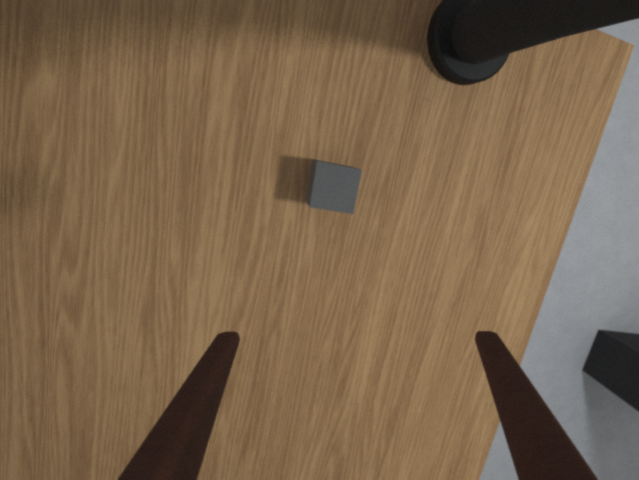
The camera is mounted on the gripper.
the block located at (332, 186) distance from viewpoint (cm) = 33.6
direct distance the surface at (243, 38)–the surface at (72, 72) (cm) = 14.7
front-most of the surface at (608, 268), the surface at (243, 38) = surface at (243, 38)
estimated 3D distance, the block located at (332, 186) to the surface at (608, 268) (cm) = 190.2
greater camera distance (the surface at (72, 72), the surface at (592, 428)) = surface at (592, 428)
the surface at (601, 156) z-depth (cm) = 142.0
